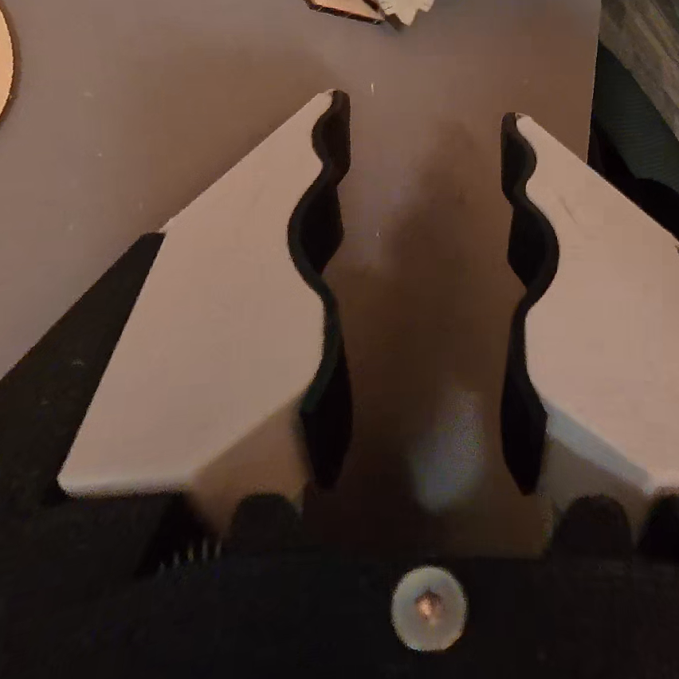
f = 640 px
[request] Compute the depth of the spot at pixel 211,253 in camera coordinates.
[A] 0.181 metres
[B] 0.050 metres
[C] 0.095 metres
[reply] [C]
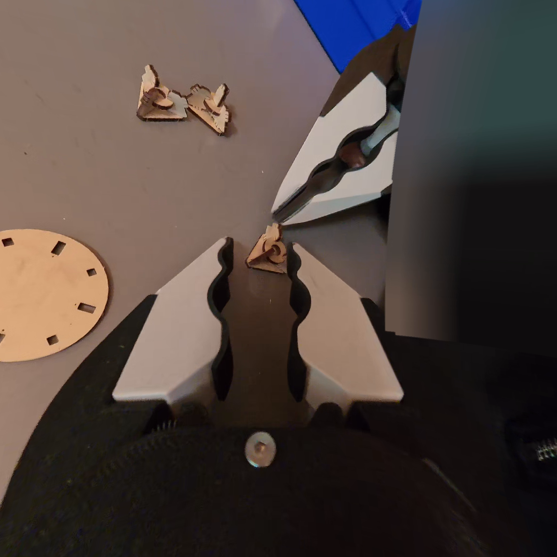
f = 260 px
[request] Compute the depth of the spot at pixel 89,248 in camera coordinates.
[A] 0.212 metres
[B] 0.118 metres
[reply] [B]
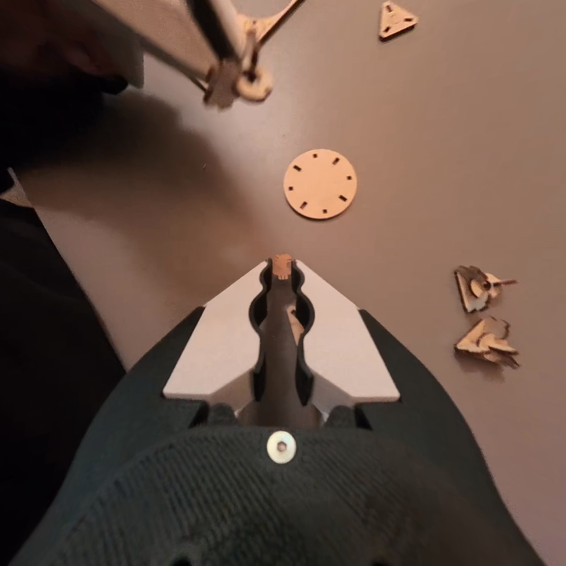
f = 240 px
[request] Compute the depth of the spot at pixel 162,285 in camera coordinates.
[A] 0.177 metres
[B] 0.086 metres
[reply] [A]
